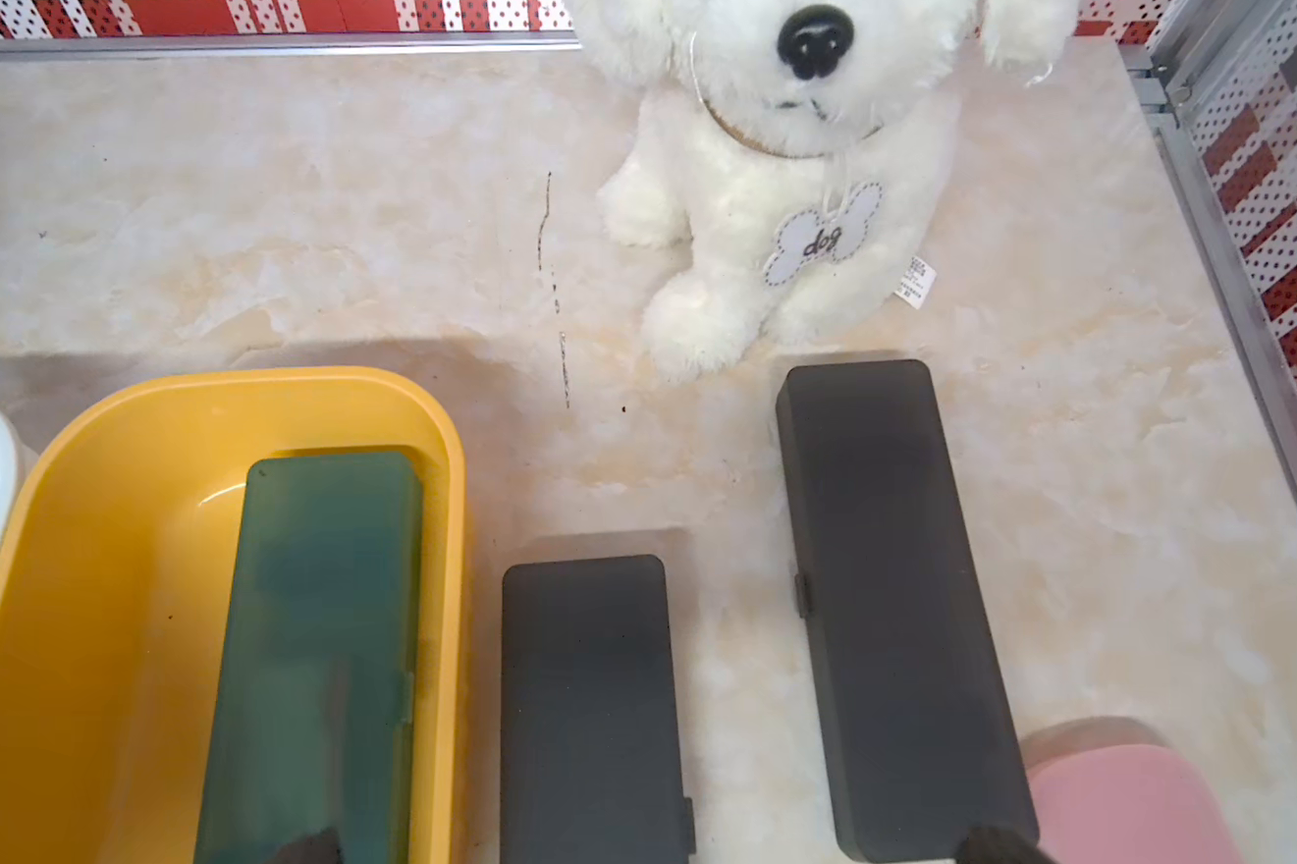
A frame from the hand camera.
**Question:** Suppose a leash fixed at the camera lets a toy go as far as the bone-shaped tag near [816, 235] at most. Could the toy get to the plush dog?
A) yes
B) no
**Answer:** A

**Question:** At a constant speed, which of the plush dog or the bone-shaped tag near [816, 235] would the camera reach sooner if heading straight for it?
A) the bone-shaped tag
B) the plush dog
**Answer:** B

